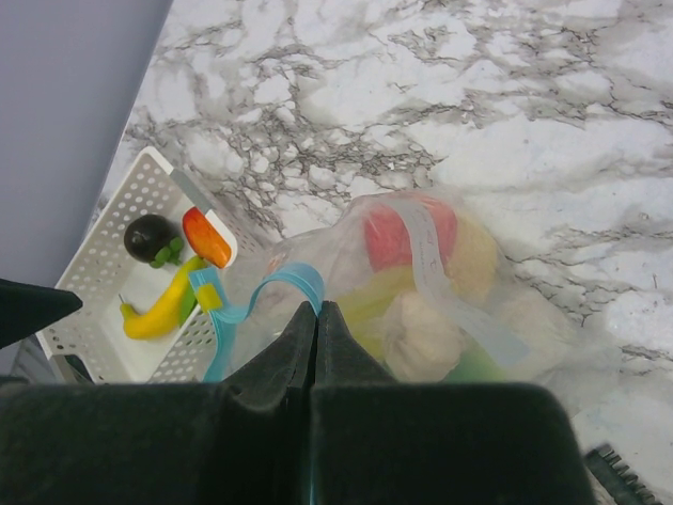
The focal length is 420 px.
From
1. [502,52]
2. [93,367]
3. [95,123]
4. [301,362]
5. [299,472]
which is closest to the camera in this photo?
[299,472]

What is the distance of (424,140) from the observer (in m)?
0.427

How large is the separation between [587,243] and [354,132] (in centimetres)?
25.7

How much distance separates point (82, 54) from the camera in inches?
24.68

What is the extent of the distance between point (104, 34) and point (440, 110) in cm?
54.6

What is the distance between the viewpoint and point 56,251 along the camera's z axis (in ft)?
2.248

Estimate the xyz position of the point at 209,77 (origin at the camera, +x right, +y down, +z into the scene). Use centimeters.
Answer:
(-17.8, -24.6, 58.9)

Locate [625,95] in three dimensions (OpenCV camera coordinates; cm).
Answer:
(24.4, -13.3, 35.0)

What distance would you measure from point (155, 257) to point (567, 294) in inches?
17.91

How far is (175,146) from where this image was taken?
59.9 centimetres

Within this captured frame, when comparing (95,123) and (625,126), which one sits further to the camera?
(95,123)

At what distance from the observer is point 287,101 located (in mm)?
517

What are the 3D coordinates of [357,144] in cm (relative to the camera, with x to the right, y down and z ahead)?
(2.3, -11.8, 46.2)

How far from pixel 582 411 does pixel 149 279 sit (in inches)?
20.64

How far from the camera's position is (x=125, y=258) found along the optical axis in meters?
0.576

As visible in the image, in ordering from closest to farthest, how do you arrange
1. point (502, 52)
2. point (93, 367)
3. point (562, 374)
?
point (562, 374) < point (502, 52) < point (93, 367)

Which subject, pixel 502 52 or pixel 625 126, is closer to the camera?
pixel 625 126

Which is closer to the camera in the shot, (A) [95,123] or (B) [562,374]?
(B) [562,374]

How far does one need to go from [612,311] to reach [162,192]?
1.678 feet

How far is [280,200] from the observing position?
0.498 metres

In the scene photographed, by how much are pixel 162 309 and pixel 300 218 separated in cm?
20.3

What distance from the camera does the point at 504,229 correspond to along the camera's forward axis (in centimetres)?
37.7

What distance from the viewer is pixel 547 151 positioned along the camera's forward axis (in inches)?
14.62
